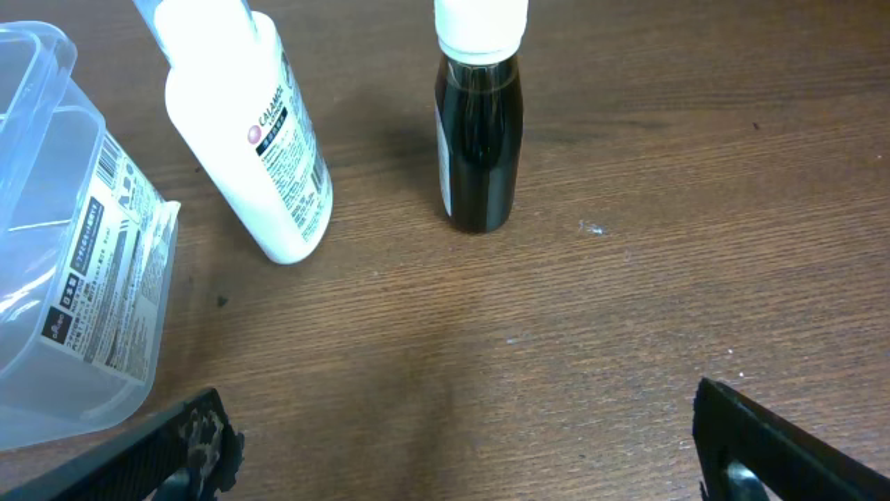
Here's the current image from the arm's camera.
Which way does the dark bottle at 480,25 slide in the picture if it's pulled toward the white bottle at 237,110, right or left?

left

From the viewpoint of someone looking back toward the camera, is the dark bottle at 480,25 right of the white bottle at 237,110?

no

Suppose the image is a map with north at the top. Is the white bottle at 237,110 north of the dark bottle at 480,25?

no

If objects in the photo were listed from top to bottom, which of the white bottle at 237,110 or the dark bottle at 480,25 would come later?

the white bottle

